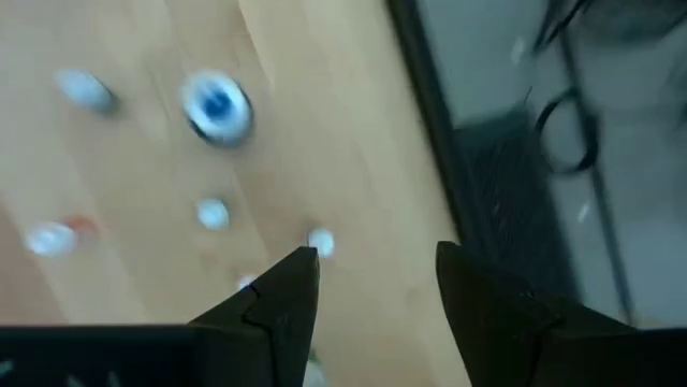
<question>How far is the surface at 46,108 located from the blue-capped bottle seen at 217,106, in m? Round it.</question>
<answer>0.13 metres</answer>
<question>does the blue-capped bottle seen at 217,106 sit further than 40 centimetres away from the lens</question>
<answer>no</answer>
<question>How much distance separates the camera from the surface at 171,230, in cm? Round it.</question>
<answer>25 centimetres</answer>
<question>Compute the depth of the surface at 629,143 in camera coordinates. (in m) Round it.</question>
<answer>0.41 metres</answer>
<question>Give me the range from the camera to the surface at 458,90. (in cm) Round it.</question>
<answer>32 centimetres</answer>
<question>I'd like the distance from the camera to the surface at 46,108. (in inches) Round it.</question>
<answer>9 inches</answer>
